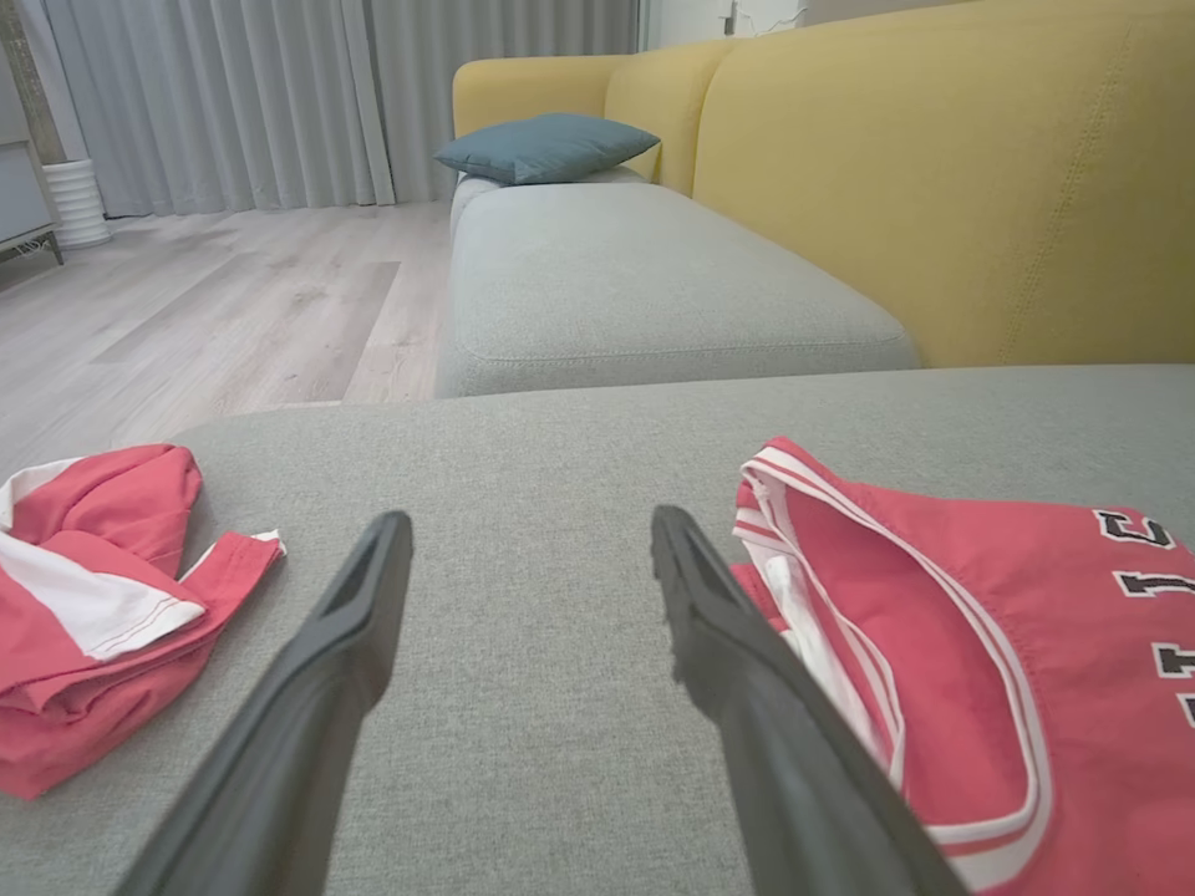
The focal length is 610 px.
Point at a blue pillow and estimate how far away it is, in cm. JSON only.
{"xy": [554, 147], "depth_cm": 161.1}
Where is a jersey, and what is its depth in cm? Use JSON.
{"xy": [56, 645], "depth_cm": 24.2}
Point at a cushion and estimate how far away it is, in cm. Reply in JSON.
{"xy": [537, 785], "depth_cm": 21.9}
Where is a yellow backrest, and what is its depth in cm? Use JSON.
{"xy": [1030, 159], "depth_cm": 58.3}
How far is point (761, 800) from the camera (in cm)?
6.6
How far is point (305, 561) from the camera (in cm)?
32.2
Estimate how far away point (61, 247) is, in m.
2.765
